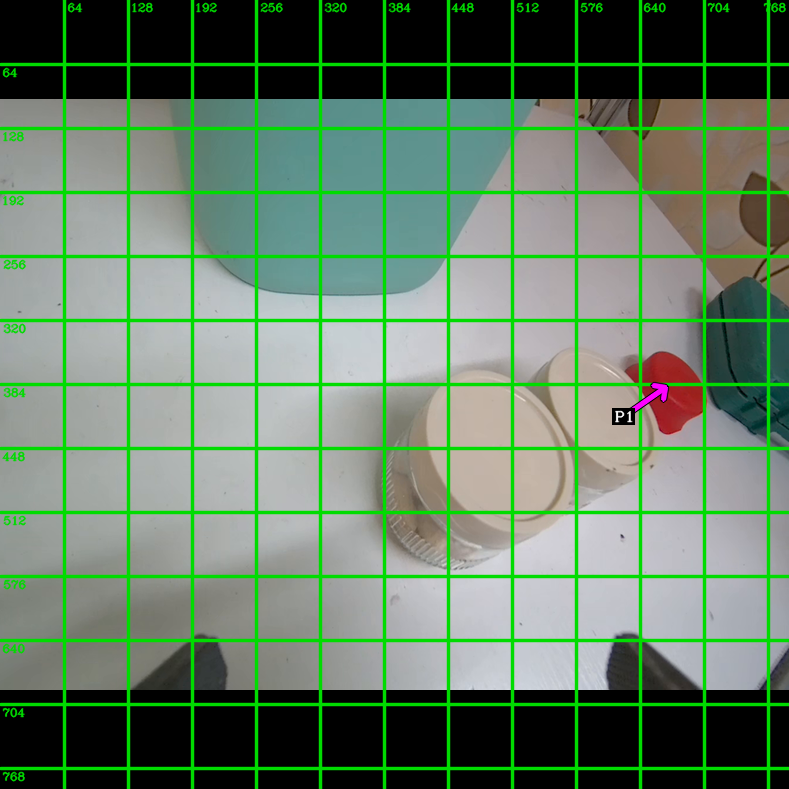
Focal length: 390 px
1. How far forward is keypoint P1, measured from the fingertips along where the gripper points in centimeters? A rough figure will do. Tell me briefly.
Depth-wise, along the approach, keypoint P1 lies in front of the fingers by 26 centimeters.
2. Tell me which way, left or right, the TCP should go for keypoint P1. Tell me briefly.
With respect to the fingers, keypoint P1 is located on the right.
